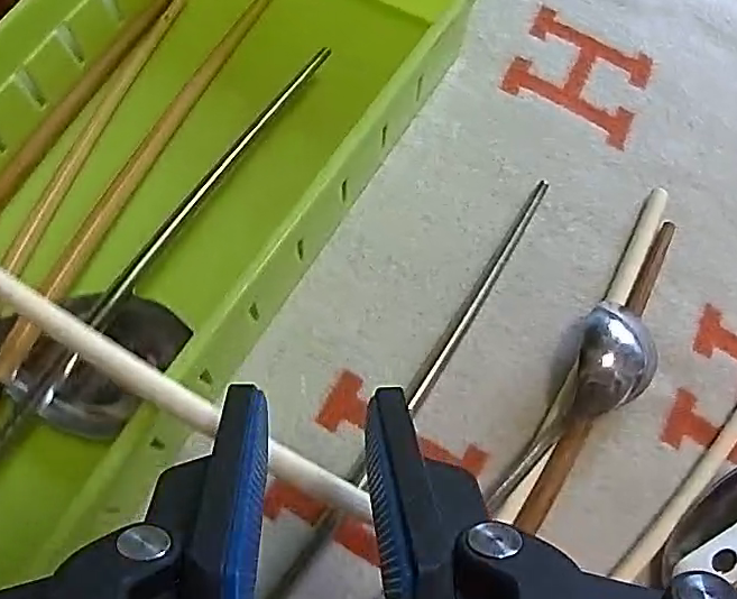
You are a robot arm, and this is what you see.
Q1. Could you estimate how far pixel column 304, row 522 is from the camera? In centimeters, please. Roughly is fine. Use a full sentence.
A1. Pixel column 304, row 522 is at a depth of 17 centimeters.

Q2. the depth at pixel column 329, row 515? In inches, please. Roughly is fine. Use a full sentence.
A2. The z-distance from the camera to pixel column 329, row 515 is 7 inches.

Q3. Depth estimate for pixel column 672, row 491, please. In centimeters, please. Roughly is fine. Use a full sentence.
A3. Pixel column 672, row 491 has a depth from the camera of 17 centimeters.

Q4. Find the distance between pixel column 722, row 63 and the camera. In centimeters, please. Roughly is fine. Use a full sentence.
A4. The distance from the camera to pixel column 722, row 63 is 22 centimeters.

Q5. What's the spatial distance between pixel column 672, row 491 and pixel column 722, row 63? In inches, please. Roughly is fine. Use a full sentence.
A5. Measured in 3D, the distance from pixel column 672, row 491 to pixel column 722, row 63 is 6 inches.

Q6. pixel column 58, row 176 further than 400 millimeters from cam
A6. no

